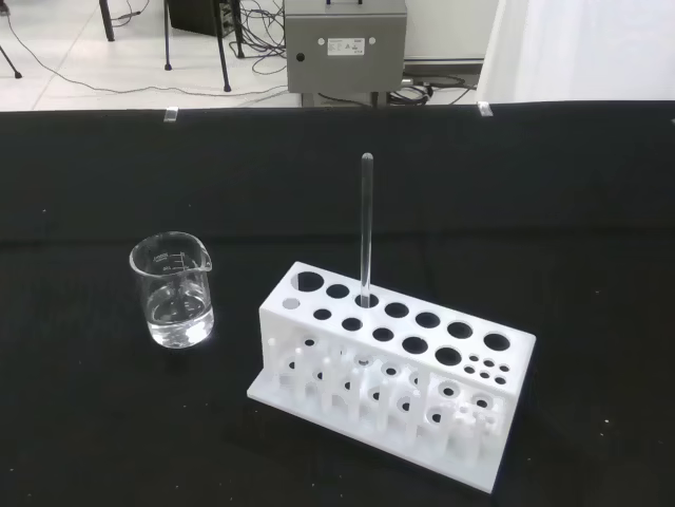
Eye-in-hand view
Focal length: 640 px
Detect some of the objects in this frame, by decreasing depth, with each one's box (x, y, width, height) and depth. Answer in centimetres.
1. black cable: [388, 86, 45, 20], 269.4 cm
2. gray metal box: [285, 0, 122, 94], 238.4 cm
3. clear glass beaker: [130, 231, 84, 118], 65.1 cm
4. white test tube rack: [248, 263, 287, 229], 52.6 cm
5. glass stirring rod: [361, 153, 12, 155], 45.5 cm

